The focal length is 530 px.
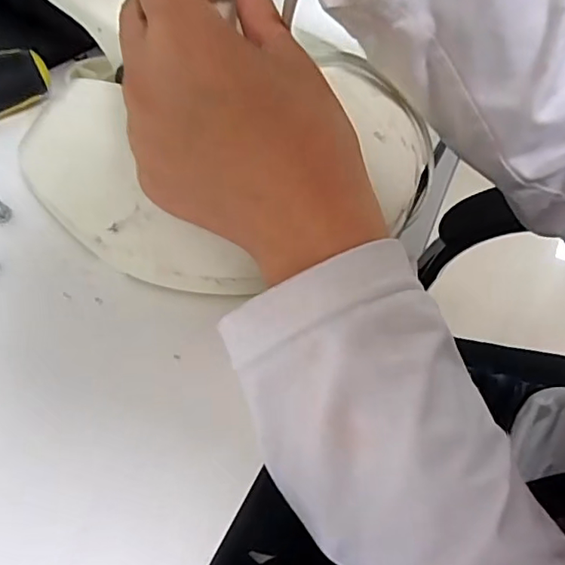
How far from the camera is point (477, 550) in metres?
0.16

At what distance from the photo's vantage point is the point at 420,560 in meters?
0.17

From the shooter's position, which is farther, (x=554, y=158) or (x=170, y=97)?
(x=554, y=158)

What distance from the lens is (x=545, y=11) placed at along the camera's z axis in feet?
0.76

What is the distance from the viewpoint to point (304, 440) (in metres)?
0.19

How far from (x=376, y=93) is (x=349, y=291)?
0.14 meters

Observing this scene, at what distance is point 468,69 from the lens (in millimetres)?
253

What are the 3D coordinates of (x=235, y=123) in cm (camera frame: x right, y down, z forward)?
(-1.5, -5.2, 18.4)

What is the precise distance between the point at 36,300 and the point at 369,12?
196 mm

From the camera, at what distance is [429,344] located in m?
0.18

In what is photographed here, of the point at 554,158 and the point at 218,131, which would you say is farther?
the point at 554,158

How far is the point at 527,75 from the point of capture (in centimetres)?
24.5

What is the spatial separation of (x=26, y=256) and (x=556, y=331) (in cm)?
116.9

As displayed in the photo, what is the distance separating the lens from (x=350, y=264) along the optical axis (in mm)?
181

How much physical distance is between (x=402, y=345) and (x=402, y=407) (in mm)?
21

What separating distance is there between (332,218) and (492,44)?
12.2cm

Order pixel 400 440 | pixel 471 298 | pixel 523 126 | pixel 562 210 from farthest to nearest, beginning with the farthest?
pixel 471 298 → pixel 562 210 → pixel 523 126 → pixel 400 440

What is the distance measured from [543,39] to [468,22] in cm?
3.2

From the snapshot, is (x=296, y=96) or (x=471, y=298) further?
(x=471, y=298)

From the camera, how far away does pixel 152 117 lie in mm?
191

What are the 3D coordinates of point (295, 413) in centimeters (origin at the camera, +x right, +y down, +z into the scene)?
(0.5, 4.9, 19.0)

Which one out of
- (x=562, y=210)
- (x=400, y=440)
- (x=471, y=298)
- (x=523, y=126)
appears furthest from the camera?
(x=471, y=298)

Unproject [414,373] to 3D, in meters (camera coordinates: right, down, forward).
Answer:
(0.045, 0.031, 0.176)
